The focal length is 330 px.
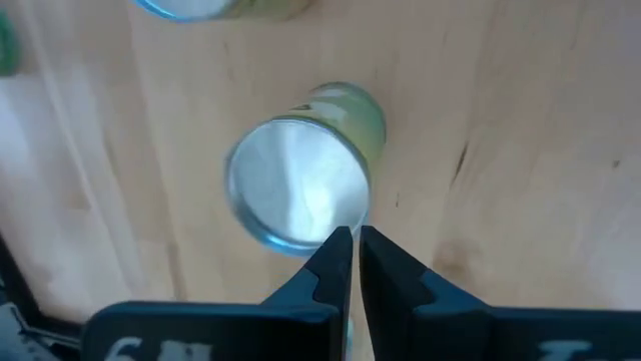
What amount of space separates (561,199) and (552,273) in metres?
0.063

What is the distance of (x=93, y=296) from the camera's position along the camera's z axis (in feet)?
1.268

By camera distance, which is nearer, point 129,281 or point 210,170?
point 210,170

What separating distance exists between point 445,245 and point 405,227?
3.4 centimetres

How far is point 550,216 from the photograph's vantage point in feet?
0.726

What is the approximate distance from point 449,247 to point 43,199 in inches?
15.53

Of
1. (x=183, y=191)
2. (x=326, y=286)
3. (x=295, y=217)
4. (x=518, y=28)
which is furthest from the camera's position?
(x=183, y=191)

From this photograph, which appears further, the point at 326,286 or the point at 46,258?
the point at 46,258

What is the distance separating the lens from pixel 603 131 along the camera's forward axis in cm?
19.2

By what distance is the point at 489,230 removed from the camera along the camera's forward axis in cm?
23.6

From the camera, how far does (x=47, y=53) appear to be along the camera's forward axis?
25.3 centimetres

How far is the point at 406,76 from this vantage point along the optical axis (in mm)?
202

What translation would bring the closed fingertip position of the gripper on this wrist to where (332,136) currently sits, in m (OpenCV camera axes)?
(-0.007, -0.038, 0.020)

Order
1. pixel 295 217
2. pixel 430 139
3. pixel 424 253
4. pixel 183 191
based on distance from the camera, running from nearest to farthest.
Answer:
1. pixel 295 217
2. pixel 430 139
3. pixel 424 253
4. pixel 183 191

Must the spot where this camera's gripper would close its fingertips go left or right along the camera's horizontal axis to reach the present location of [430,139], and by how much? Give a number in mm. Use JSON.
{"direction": "right", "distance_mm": 61}

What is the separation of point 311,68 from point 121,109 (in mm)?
164

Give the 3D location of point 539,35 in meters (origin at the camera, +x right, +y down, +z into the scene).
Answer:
(0.120, -0.082, 0.178)

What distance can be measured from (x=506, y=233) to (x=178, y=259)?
295 mm

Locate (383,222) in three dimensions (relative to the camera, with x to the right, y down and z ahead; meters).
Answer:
(0.047, 0.030, 0.253)

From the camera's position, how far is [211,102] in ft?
0.788

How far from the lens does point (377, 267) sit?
79mm

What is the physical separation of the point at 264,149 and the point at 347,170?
0.114ft

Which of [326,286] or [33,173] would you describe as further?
[33,173]

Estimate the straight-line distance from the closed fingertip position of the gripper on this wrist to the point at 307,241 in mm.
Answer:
37

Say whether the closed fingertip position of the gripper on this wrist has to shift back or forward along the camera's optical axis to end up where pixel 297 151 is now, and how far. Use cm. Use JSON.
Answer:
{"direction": "forward", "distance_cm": 2.3}

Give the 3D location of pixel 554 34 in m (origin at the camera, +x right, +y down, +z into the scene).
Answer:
(0.127, -0.082, 0.176)

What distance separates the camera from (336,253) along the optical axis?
0.082 m
